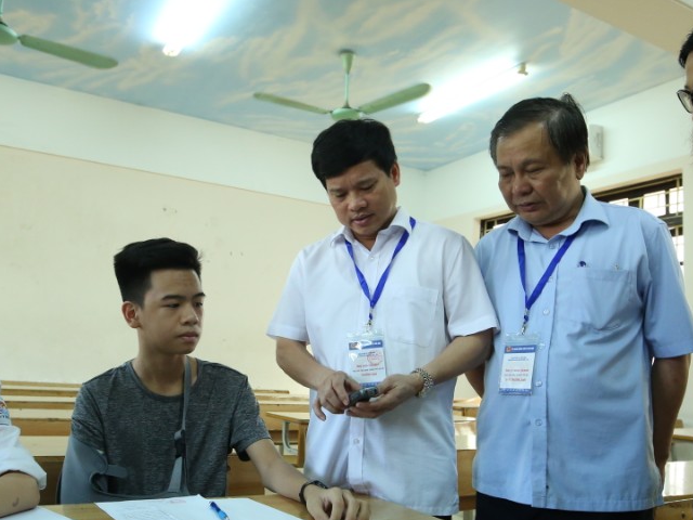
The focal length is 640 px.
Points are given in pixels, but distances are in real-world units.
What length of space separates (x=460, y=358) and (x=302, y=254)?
0.48m

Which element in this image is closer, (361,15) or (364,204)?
(364,204)

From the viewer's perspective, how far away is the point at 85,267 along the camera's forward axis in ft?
20.5

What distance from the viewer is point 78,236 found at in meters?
6.26

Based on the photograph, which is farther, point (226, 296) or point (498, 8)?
point (226, 296)

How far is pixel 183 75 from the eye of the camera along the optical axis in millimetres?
5972

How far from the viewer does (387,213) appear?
1499mm

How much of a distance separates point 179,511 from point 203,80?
18.3 feet

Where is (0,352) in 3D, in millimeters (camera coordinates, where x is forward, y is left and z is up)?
(5706, 3243, -870)

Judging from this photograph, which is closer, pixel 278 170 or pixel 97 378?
pixel 97 378

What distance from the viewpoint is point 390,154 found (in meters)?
1.49

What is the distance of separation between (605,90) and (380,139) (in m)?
5.45

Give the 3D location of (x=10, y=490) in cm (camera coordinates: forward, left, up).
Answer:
(98, 55, -38)

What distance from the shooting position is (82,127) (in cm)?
646

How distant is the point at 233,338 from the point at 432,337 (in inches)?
231

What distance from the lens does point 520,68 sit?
572 centimetres

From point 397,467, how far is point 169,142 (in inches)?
244

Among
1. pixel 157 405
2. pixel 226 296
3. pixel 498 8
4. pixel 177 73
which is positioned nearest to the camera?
pixel 157 405

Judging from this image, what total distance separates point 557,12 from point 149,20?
9.97 ft

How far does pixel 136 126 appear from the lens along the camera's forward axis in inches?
266

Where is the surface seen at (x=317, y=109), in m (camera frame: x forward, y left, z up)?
(5.57, 0.26, 1.27)

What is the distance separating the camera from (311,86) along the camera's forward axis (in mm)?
6076

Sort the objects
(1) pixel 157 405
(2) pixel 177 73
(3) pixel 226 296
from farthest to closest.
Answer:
(3) pixel 226 296, (2) pixel 177 73, (1) pixel 157 405
